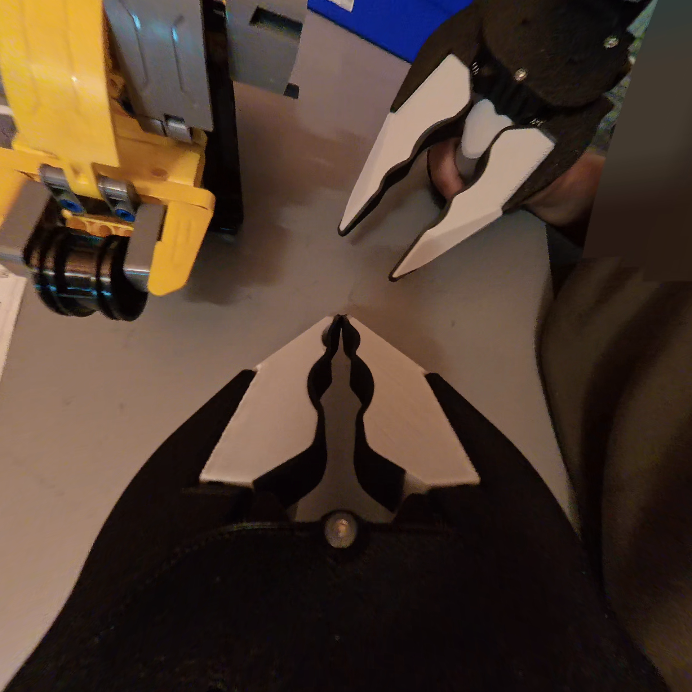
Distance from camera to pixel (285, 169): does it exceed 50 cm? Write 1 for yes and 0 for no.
0
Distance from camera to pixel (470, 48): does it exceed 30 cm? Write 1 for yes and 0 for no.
0
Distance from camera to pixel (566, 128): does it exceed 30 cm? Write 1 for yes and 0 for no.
0
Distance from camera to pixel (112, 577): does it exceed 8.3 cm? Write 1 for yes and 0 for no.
0
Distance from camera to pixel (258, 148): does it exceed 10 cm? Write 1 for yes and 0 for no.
1
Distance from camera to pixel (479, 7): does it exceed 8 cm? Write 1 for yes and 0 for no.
1
